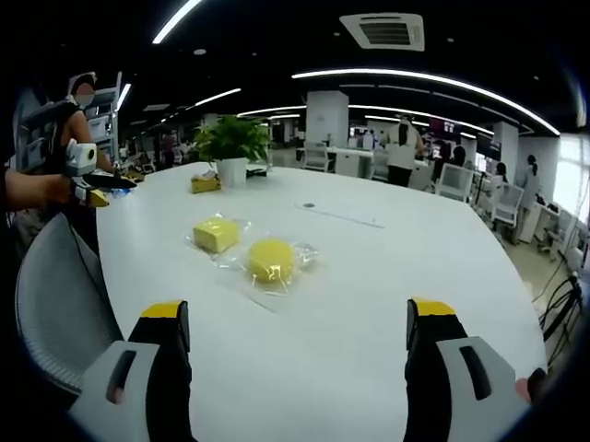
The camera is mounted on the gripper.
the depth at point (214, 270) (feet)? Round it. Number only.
1
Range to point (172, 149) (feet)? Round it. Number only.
15
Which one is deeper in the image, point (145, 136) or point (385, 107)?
point (385, 107)
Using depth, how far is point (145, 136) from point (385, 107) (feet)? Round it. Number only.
24
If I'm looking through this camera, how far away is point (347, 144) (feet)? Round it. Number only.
18
